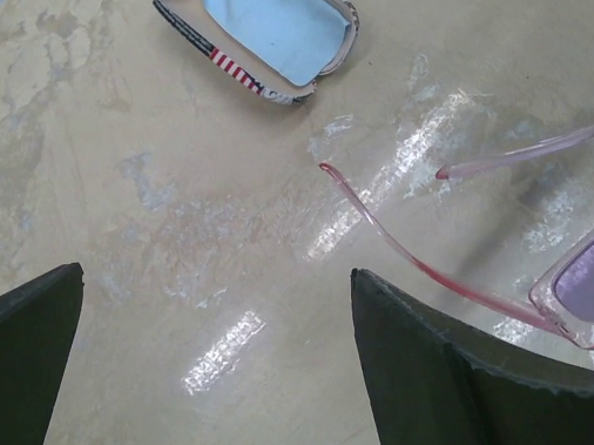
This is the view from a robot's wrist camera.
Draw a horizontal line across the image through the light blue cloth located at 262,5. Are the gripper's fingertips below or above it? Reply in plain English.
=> The gripper's fingertips appear below the light blue cloth located at 262,5 in the image.
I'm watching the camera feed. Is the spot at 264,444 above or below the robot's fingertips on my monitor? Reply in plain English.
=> In the shot, the spot at 264,444 is below the robot's fingertips.
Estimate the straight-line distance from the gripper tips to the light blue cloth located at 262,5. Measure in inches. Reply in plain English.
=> The light blue cloth located at 262,5 is located 11.9 in from the end effector's fingertips.
